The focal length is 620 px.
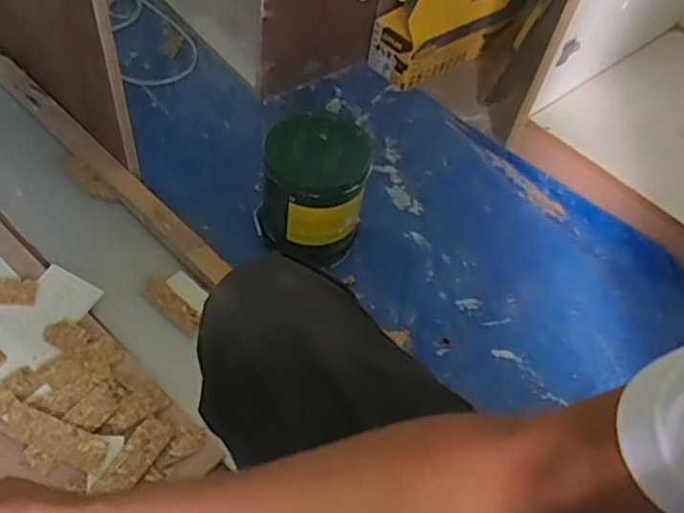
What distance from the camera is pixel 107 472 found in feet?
2.426

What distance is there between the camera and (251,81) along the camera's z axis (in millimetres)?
1421

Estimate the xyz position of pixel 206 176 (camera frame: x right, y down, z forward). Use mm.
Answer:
(-274, -162, 1228)

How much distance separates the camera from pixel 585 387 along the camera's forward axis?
107.0cm

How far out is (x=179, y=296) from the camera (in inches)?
38.46

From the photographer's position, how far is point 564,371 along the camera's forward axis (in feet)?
3.544

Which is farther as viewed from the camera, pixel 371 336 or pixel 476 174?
pixel 476 174

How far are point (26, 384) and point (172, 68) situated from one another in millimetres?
886

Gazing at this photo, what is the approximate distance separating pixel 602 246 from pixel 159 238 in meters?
0.890

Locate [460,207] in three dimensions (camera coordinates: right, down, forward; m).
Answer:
(0.251, -0.103, 1.330)

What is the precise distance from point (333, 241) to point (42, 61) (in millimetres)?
679

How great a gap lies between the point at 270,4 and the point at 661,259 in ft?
3.109

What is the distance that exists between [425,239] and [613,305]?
365mm

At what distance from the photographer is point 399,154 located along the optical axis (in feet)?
4.741

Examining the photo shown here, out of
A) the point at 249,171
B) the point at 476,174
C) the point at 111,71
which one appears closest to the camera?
the point at 111,71

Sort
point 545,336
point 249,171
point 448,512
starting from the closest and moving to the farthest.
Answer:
point 448,512, point 545,336, point 249,171

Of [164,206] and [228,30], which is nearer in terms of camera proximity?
[164,206]

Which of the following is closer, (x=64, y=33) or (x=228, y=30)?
(x=64, y=33)

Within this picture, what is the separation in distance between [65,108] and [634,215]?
1194mm

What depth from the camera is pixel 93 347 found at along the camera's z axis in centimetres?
84.5

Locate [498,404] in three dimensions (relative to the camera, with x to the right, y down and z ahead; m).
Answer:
(0.249, 0.238, 1.006)

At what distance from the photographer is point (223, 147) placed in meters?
1.309

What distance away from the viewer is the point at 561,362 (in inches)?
42.98
